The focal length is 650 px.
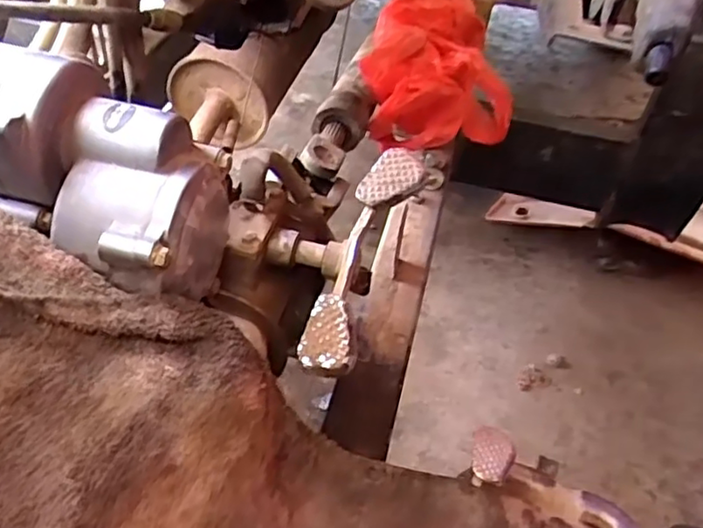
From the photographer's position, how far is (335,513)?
14.84 inches

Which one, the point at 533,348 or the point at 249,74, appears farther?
the point at 533,348

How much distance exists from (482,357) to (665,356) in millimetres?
286

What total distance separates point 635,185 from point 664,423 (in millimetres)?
347

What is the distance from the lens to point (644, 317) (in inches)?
41.37

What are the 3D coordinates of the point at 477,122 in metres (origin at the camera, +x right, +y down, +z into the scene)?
(0.120, -0.135, 0.624)

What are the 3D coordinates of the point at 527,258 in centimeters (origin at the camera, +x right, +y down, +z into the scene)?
(30.1, -1.0, 112.6)

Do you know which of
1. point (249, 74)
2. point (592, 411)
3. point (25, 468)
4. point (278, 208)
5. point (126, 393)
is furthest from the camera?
point (592, 411)

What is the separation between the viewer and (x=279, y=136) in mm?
1330

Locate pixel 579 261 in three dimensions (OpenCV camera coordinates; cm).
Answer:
(39.1, -0.4, 113.7)

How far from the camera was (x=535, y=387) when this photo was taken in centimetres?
91.8

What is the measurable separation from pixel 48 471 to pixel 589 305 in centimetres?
96.9

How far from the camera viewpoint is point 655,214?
0.792 meters

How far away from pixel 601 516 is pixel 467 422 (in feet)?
1.325

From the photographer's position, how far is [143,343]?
255 mm

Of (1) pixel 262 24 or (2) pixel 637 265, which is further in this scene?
(2) pixel 637 265

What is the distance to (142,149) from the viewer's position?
266 millimetres

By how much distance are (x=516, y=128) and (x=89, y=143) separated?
23.21 inches

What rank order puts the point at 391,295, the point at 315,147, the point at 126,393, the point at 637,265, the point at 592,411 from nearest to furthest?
the point at 126,393 < the point at 315,147 < the point at 391,295 < the point at 592,411 < the point at 637,265

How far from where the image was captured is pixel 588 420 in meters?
0.894

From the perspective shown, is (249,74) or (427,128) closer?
(427,128)

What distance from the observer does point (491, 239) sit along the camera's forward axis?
1141 millimetres

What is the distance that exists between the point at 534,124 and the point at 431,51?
9.19 inches
